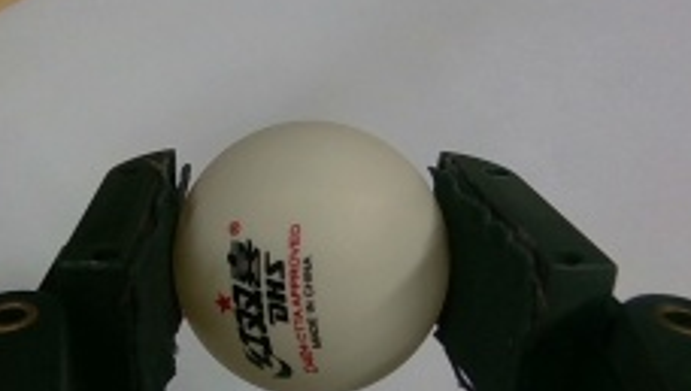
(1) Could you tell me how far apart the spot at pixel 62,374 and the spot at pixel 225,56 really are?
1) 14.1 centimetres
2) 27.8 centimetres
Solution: 2
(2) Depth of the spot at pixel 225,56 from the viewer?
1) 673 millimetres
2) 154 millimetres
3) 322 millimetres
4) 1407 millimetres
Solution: 3
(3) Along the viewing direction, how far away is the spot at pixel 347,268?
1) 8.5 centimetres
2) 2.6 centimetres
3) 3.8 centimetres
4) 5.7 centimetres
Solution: 1
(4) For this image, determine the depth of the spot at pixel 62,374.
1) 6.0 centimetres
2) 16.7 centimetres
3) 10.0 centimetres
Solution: 1
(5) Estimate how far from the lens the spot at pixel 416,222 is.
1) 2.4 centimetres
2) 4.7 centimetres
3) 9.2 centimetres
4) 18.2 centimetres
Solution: 3
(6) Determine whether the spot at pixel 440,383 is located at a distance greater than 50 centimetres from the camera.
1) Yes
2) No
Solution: 2
